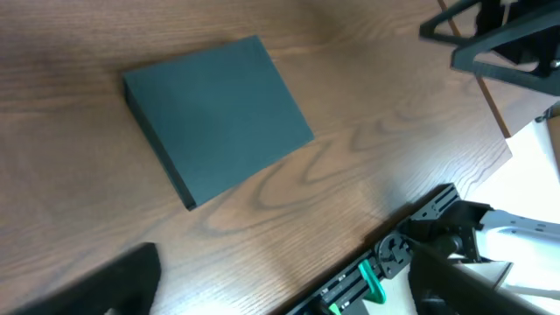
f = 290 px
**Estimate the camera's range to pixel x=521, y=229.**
About 0.379 m

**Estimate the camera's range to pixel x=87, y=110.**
About 0.381 m

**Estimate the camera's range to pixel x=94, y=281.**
About 0.065 m

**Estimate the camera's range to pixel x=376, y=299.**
About 0.496 m

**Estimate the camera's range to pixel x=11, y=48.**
About 0.360 m

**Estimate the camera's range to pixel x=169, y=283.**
About 0.378 m

